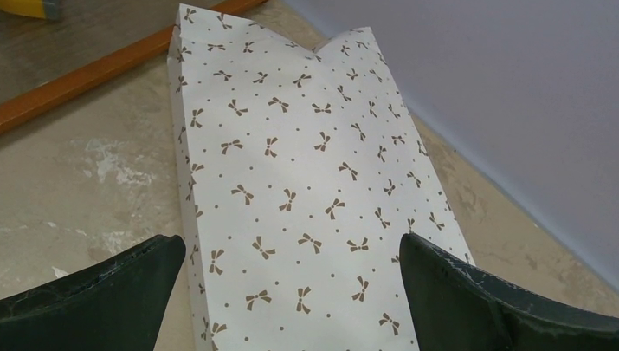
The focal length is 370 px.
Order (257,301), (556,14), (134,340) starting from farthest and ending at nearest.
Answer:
(556,14)
(257,301)
(134,340)

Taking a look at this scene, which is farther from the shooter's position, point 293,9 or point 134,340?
point 293,9

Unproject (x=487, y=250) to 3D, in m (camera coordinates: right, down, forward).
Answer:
(0.239, 0.101, 0.498)

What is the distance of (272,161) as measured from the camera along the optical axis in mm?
292

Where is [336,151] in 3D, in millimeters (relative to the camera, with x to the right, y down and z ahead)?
(23, -21, 319)

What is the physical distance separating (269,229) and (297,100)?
0.121 m

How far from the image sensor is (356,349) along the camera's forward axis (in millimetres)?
253

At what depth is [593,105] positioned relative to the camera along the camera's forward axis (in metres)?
0.440

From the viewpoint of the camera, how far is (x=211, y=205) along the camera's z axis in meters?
0.263

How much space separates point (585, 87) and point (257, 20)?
16.20 inches

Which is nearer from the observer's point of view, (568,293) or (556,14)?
(556,14)

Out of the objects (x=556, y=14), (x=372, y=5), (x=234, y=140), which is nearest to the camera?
(x=234, y=140)

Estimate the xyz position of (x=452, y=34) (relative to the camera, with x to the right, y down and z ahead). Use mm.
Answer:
(180, -178, 472)

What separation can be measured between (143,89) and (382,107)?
24.9 cm

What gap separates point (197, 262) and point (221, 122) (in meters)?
0.111

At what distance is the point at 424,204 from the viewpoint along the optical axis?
346mm

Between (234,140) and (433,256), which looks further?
(234,140)

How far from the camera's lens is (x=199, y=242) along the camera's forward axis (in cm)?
25.0

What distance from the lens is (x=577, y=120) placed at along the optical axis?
1.510 ft

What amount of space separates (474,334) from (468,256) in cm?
27.9

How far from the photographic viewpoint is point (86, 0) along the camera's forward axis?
15.98 inches

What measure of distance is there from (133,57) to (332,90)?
0.668ft

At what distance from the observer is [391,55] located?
0.539 meters
